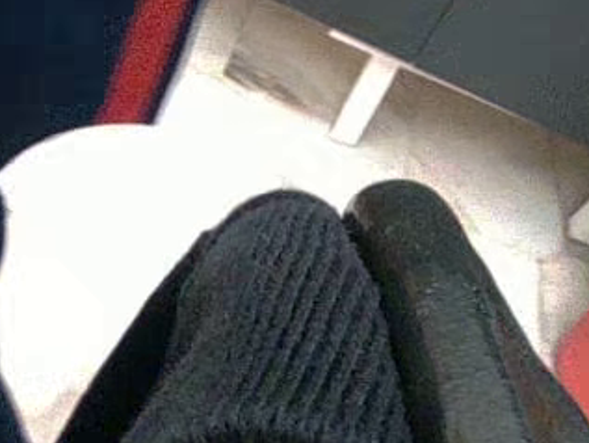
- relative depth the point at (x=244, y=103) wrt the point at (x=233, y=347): 39 inches
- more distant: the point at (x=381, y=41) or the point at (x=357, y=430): The point at (x=381, y=41)
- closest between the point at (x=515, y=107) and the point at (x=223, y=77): The point at (x=515, y=107)
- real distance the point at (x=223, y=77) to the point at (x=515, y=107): 16 inches
